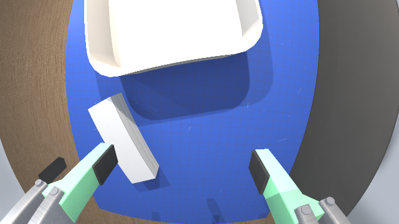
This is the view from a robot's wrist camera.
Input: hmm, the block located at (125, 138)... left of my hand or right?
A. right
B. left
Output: B
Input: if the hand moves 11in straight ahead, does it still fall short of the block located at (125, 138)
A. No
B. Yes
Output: A
